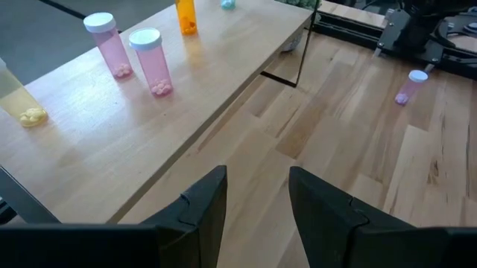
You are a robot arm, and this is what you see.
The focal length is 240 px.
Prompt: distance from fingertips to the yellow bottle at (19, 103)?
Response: 23.2 centimeters

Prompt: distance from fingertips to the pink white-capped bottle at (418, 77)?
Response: 43.0 centimeters

